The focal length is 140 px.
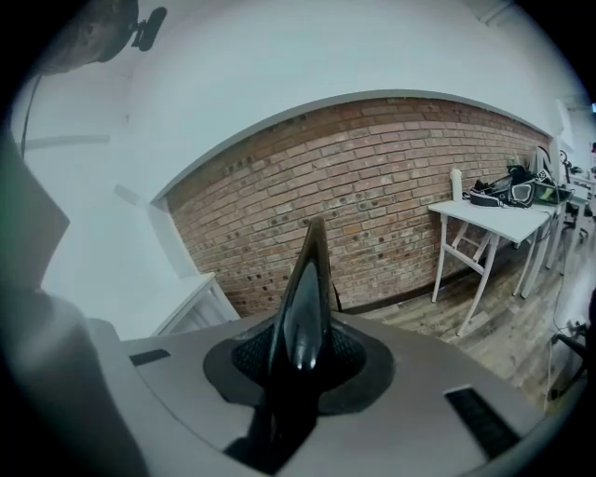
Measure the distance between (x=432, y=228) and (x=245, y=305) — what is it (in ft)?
5.071

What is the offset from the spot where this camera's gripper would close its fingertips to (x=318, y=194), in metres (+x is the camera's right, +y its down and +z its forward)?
(0.104, -0.307, 0.641)

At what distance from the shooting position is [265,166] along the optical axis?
721 millimetres

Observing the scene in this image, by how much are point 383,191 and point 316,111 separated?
1.861 ft

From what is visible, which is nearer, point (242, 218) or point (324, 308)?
point (324, 308)

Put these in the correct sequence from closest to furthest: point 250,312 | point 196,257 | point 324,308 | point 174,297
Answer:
point 324,308
point 174,297
point 196,257
point 250,312

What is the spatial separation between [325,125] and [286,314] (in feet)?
2.788

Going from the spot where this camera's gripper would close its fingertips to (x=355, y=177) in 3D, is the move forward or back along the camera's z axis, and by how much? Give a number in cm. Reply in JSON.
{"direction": "forward", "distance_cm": 58.6}

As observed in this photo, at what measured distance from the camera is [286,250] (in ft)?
2.907

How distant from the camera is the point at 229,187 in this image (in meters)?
0.784

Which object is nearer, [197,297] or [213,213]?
[197,297]

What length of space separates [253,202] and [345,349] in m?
0.847

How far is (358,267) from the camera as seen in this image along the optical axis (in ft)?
2.868

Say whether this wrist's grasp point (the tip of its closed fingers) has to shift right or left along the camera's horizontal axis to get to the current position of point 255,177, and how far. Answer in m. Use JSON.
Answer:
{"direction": "left", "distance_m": 0.255}

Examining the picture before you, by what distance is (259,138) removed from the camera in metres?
0.667

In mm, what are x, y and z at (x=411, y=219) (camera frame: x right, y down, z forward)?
(668, -128, 725)

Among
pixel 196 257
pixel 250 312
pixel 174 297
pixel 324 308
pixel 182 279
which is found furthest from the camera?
pixel 250 312

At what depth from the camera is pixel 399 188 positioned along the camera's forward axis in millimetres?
678

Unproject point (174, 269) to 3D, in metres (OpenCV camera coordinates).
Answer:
(-0.997, 0.230, 0.877)

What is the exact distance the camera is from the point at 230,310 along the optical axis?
2.809ft

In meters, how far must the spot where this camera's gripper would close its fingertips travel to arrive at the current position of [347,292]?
0.965

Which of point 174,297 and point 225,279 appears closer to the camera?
point 174,297

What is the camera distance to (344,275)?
905 mm

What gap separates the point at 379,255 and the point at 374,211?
0.291m

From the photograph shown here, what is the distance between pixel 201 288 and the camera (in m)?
0.666

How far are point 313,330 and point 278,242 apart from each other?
0.806 metres

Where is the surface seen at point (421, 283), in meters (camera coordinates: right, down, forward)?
(0.926, 0.333, 0.866)
